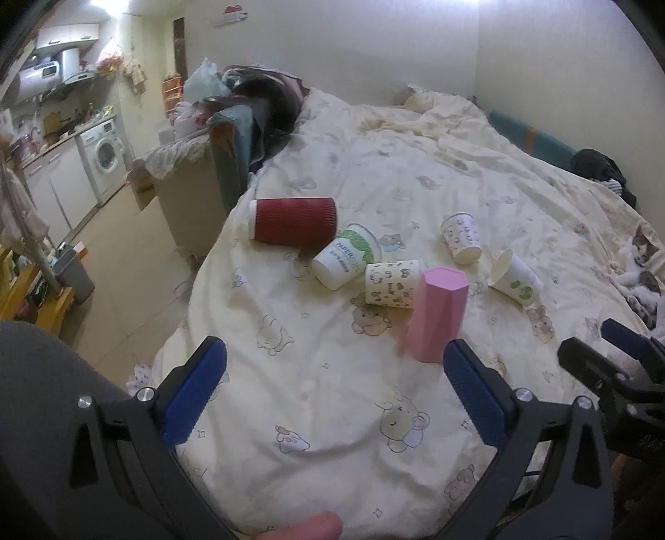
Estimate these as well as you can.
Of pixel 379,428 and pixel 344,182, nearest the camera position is pixel 379,428.
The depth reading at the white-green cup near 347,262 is 33.4 centimeters.
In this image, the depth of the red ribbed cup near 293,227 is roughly 35.9 centimeters.
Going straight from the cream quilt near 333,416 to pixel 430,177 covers 63.9 centimeters.
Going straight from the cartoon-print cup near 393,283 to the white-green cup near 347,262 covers 6.7 centimeters.
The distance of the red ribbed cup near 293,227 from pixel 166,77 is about 367.0 centimeters.
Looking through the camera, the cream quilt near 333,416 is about 20.2 centimeters away.
